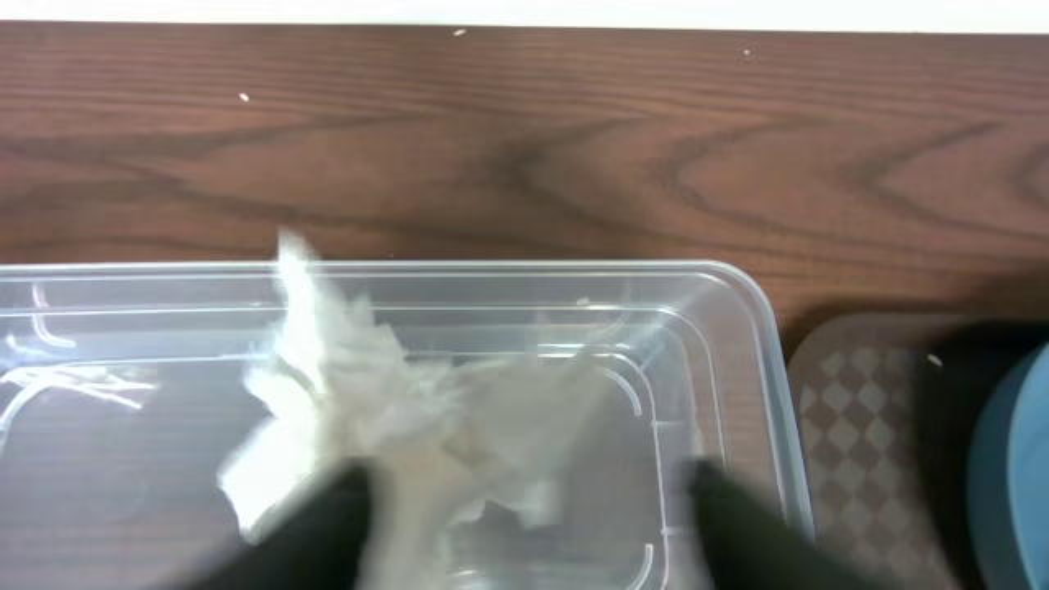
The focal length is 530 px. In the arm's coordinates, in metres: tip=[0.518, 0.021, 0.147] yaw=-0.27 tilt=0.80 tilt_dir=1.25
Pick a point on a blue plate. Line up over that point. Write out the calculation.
Blue plate: at (1010, 440)
Spot straight below the gripper: (508, 484)
Error right in the picture ≈ 0.188 m
Error up in the picture ≈ 0.016 m
Picture right, in the arm's axes = (cos(yaw), sin(yaw)) = (cos(-0.27), sin(-0.27)) = (0.964, -0.267)
Picture up, in the arm's axes = (-sin(yaw), cos(yaw)) = (0.267, 0.964)
Move = error right · picture right + error up · picture up = 0.188 · (0.964, -0.267) + 0.016 · (0.267, 0.964) = (0.186, -0.035) m
New position = tip + move = (0.518, 0.021) + (0.186, -0.035) = (0.704, -0.014) m
Distance to move = √(0.186² + (-0.035)²) = 0.189 m
Lined up before moving (within 0.02 m)? 0.189 ≥ 0.02, so no
